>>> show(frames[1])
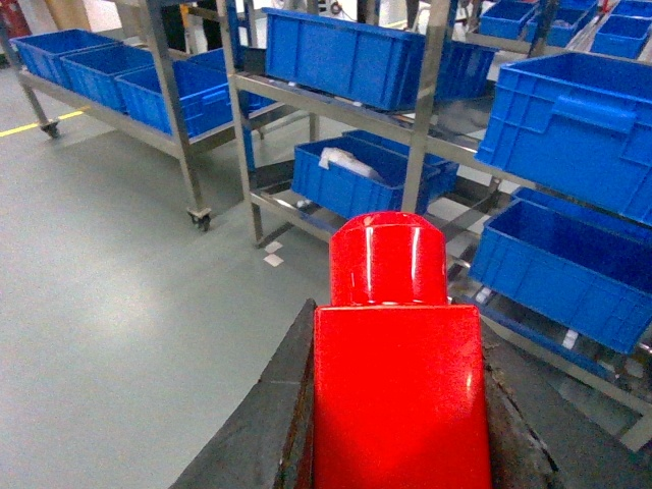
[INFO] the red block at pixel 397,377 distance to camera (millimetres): 73
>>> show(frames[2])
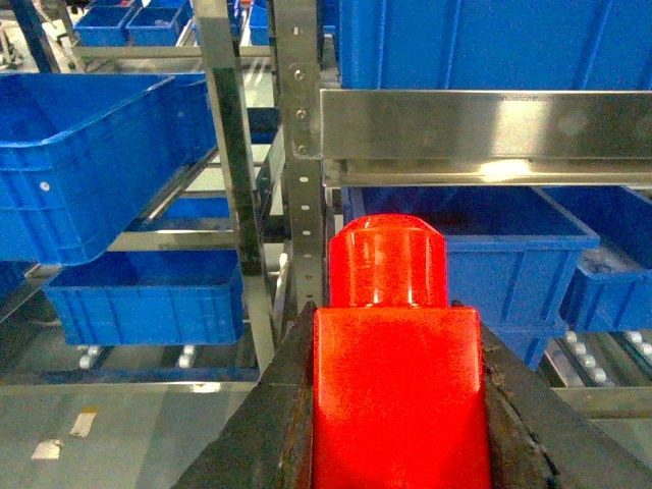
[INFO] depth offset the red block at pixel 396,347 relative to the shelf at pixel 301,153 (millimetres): -504
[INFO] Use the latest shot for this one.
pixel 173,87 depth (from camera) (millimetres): 784
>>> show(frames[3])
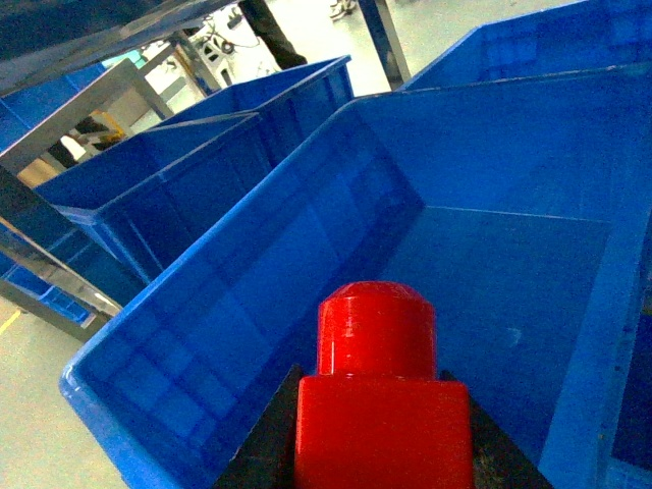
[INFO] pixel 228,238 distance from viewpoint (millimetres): 392
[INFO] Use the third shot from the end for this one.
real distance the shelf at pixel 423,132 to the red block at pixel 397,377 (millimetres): 886
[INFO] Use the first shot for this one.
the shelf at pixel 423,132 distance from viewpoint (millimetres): 890
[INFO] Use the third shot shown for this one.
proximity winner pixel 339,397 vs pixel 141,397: pixel 339,397
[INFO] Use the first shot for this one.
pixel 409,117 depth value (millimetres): 1159
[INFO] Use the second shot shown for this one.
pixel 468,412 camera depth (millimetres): 74
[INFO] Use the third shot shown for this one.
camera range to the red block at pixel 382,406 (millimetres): 72
